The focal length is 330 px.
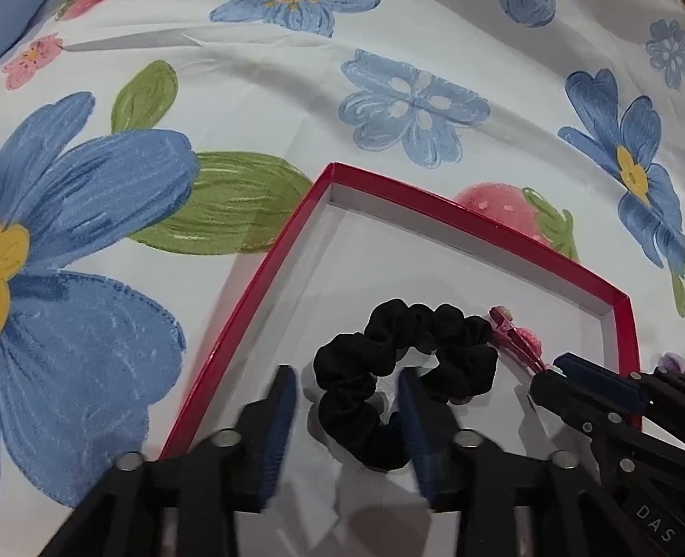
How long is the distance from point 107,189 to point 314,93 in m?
0.14

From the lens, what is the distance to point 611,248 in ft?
0.68

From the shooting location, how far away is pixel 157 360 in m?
0.12

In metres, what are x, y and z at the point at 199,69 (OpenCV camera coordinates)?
(-0.102, -0.150, 0.189)

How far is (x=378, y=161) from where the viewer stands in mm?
206

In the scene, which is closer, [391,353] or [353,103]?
[391,353]

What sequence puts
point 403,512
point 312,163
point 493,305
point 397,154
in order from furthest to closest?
point 397,154, point 312,163, point 493,305, point 403,512

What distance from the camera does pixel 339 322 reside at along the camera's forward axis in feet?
0.49

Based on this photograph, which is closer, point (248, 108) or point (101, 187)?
point (101, 187)

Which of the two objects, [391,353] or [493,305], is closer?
[391,353]

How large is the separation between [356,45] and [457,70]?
91mm

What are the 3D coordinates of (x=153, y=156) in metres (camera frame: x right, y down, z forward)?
(-0.106, -0.070, 0.158)

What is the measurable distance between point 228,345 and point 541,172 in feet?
0.81

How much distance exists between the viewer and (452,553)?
0.331ft

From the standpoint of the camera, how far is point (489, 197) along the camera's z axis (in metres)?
0.20

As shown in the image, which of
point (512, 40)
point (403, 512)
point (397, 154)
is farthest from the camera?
point (512, 40)

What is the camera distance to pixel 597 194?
0.752 ft

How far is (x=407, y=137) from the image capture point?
0.21 meters

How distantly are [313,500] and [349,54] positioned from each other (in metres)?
0.27

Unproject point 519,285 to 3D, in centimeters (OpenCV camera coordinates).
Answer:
(10.4, 0.4, 17.7)

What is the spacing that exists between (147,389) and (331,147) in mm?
169

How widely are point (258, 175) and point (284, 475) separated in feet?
0.48

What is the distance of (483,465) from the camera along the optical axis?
0.06 metres
